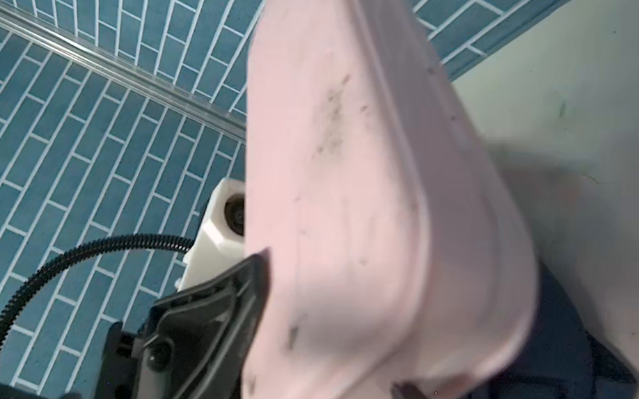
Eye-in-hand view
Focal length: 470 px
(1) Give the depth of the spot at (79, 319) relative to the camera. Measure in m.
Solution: Approx. 0.756 metres
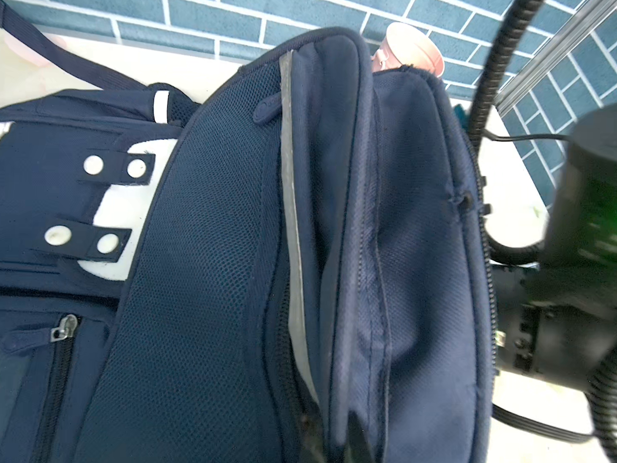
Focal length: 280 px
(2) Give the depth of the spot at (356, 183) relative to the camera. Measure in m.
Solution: Approx. 0.096 metres
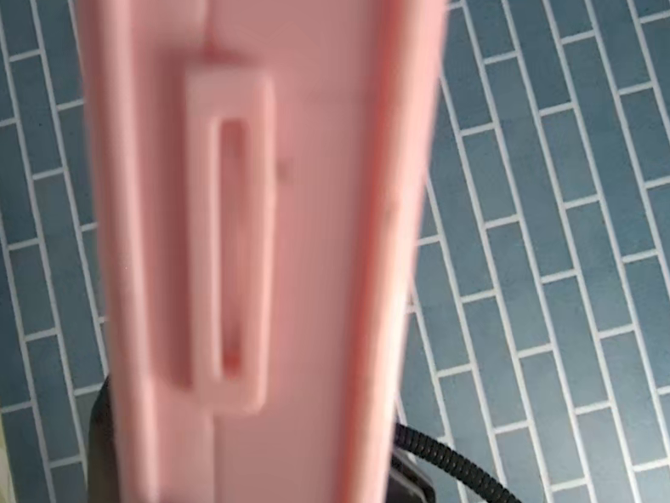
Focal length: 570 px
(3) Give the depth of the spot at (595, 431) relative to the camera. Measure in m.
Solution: Approx. 0.652 metres
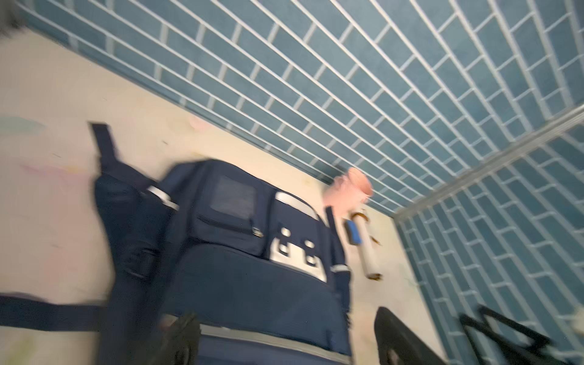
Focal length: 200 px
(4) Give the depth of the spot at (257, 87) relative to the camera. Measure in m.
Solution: Approx. 0.509 metres
